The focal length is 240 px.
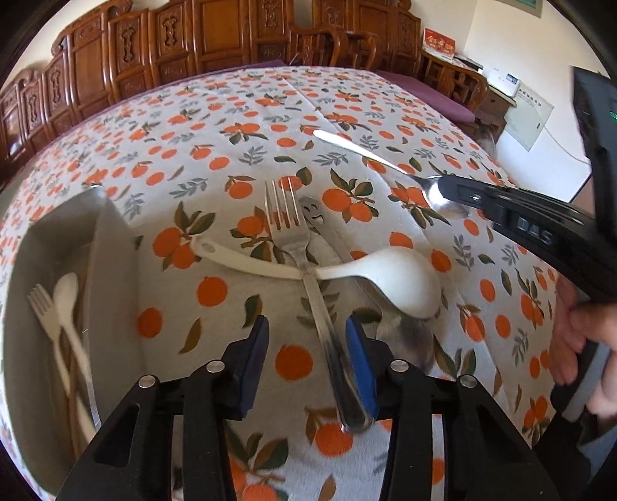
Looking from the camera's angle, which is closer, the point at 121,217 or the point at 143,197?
the point at 121,217

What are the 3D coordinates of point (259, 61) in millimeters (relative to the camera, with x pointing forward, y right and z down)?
(818, -236, -967)

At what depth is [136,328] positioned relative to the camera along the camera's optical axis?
11.8 centimetres

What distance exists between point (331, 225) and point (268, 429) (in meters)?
0.144

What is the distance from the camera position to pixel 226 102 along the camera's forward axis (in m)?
0.299

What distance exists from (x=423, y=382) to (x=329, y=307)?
84mm

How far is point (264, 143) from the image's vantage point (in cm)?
23.2

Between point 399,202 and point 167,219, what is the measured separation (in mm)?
202

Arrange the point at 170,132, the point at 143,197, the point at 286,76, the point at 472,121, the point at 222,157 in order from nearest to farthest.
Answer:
the point at 143,197 < the point at 222,157 < the point at 170,132 < the point at 286,76 < the point at 472,121

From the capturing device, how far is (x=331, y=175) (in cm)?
21.0

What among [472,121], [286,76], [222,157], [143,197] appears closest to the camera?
[143,197]

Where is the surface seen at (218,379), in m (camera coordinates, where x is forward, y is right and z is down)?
(0.071, -0.031, 0.040)

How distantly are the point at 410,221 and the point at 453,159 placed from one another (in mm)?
179

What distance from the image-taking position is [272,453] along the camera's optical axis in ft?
0.314

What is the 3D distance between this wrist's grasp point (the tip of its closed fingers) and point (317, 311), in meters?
0.010

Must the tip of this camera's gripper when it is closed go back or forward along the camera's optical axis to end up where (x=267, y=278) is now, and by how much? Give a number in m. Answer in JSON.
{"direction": "forward", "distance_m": 0.020}

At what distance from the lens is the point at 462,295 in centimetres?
15.6

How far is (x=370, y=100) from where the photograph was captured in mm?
346

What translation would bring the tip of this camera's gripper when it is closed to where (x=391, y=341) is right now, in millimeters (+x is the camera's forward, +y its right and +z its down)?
(1, 51, 13)

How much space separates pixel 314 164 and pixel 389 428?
22.4 cm

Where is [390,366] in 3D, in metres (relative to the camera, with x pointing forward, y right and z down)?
(0.076, 0.030, 0.038)

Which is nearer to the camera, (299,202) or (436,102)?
(299,202)

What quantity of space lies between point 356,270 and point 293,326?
50 mm

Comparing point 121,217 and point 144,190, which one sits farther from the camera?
point 144,190

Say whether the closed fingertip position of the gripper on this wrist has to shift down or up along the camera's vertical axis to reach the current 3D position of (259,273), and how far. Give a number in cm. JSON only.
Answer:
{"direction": "up", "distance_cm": 2.7}

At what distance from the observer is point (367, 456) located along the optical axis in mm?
97

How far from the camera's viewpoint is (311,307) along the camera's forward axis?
14.2 centimetres
